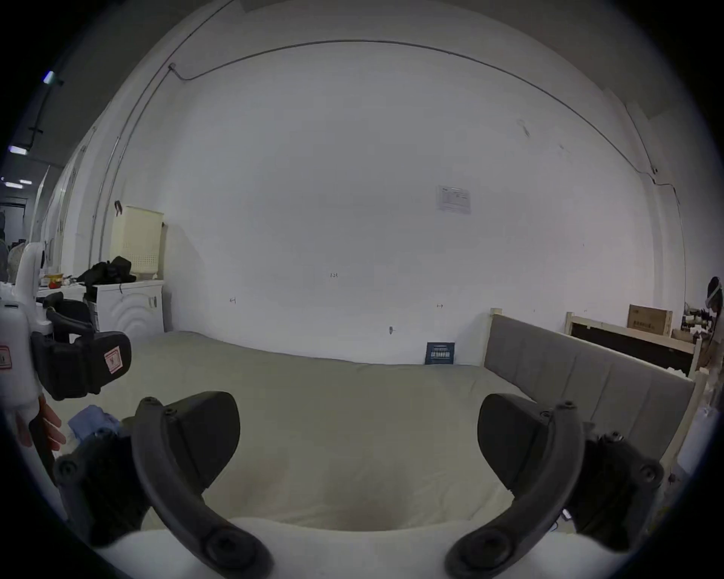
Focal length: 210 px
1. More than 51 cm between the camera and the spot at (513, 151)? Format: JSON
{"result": true}
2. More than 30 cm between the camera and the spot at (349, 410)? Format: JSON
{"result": true}
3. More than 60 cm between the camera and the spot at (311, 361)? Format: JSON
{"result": true}
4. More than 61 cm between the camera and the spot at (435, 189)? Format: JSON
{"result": true}
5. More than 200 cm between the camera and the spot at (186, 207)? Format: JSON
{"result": false}
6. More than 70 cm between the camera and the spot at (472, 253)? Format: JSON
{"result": true}
